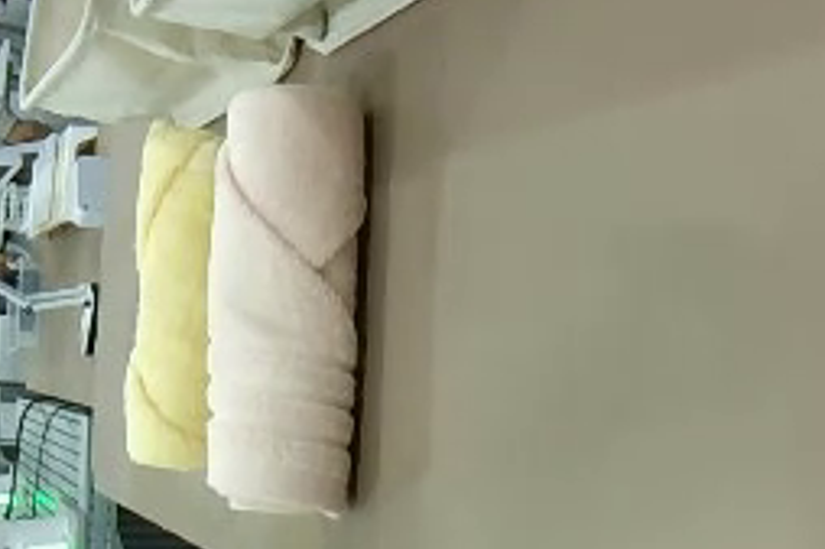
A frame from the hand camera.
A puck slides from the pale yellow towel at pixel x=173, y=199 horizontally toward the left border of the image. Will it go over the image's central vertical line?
no

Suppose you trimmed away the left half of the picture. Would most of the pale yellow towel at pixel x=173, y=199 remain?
no

